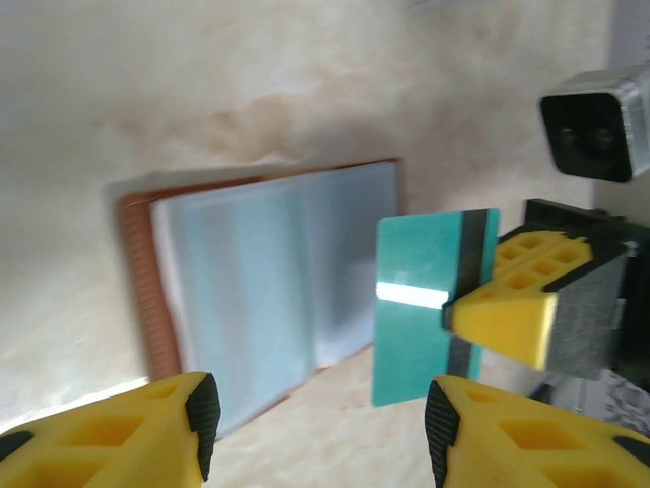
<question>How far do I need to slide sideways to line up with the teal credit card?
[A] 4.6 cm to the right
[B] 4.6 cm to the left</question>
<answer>A</answer>
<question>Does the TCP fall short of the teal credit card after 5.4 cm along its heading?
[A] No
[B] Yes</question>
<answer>B</answer>
